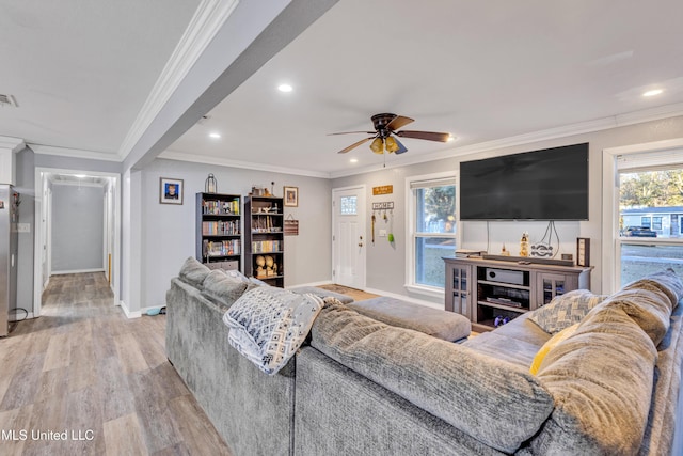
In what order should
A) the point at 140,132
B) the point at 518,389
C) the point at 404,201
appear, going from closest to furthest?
the point at 518,389, the point at 140,132, the point at 404,201

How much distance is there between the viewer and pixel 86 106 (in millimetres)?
2848

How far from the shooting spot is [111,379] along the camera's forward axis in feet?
8.56

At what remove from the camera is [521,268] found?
341 cm

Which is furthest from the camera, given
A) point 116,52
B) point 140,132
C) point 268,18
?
point 140,132

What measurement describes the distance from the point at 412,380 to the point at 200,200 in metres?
4.63

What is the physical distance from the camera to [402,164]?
5199mm

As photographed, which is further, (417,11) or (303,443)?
(417,11)

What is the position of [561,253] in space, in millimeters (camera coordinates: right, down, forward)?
(2503, 291, 3609)

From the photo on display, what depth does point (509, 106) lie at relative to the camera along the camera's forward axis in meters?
2.90

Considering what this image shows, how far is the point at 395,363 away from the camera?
924mm

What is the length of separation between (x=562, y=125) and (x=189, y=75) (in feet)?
12.0

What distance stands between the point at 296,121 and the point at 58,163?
11.7 ft

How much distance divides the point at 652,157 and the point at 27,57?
16.9 feet

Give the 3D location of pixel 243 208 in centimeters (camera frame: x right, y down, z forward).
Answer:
(-164, -32, 534)

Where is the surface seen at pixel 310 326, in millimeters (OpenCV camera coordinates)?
(-125, 390, 1264)

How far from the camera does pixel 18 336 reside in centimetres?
354

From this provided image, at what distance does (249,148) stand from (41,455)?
363 cm

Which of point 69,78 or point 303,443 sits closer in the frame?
point 303,443

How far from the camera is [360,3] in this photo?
1565 mm

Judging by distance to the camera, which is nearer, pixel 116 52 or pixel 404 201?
pixel 116 52

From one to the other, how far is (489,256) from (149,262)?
461 centimetres

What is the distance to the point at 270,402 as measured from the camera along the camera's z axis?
1354mm
